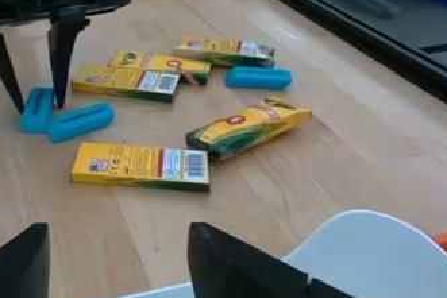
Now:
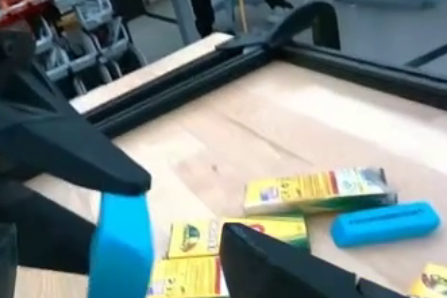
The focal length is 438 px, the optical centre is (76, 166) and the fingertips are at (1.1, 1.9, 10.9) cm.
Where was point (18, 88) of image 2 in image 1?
out of view
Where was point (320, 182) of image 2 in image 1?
[230, 44]
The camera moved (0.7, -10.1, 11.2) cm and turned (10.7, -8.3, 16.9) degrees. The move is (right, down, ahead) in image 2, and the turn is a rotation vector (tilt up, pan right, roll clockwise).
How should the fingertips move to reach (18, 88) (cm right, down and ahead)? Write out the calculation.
Same point in image 1: out of view, so can't triangulate
Estimated depth ≈ 14.9 cm
Right of the camera = (x - centre x) * depth / focal length = (18 - 76) * 14.9 / 438 = -2.0 cm
Down from the camera = (y - centre y) * depth / focal length = (88 - 166) * 14.9 / 438 = -2.7 cm
From the fingertips = (right, down, depth) - fingertips = (-2.0, -2.7, 14.9) - (1.1, 1.9, 10.9) = (-3.1, -4.6, 4.0) cm
Between the fingers? no
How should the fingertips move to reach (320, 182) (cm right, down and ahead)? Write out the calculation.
Same point in image 1: (230, 44)
Lens distortion: small
Corrected for the turn = (230, 44) rotated by (-10.7, 8.3, -16.9) degrees = (264, 75)
Disparity in y = 75 - 182 = -107 px
Pixels from centre = 75 - 166 = -91 px
Depth = (focal length * move down - pixels from centre * move ahead) / disparity = (438 * (-10.1) - (-91) * 11.2) / (-107) = (-4423.8 - (-1019.2)) / (-107) = -3404.6 / (-107) = 31.8 cm
Right of the camera ≈ 17.9 cm
Down from the camera ≈ 1.2 cm
From the fingertips = (right, down, depth) - fingertips = (17.9, 1.2, 31.8) - (1.1, 1.9, 10.9) = (16.8, -0.7, 20.9) cm
Between the fingers? no
